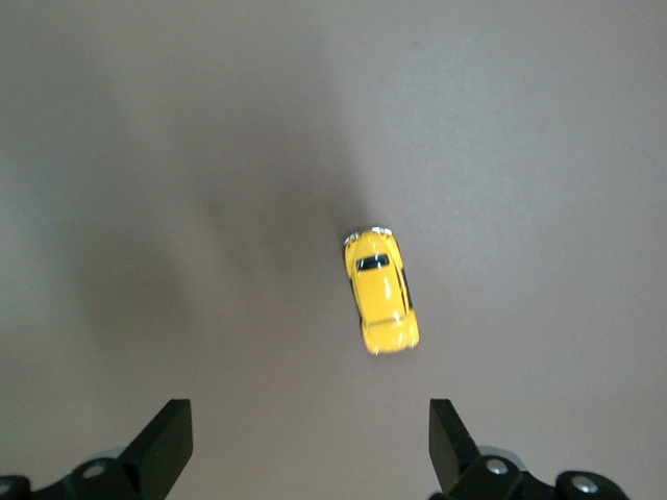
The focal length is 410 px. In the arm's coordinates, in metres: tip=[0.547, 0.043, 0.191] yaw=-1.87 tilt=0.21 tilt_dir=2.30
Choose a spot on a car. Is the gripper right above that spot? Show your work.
Car: pixel (380, 292)
Spot straight below the gripper: (346, 274)
Offset right in the picture ≈ 0.028 m
Offset up in the picture ≈ -0.009 m
Picture right, in the arm's axes = (cos(yaw), sin(yaw)) = (cos(-1.87), sin(-1.87)) = (-0.295, -0.956)
Picture up, in the arm's axes = (-sin(yaw), cos(yaw)) = (0.956, -0.295)
Move = offset right · picture right + offset up · picture up = 0.028 · (-0.295, -0.956) + (-0.009) · (0.956, -0.295) = (-0.017, -0.024) m
New position = tip + move = (0.547, 0.043) + (-0.017, -0.024) = (0.530, 0.019) m
Distance to move = √((-0.017)² + (-0.024)²) = 0.029 m
Lined up (within 0.02 m)? 0.029 ≥ 0.02, so no
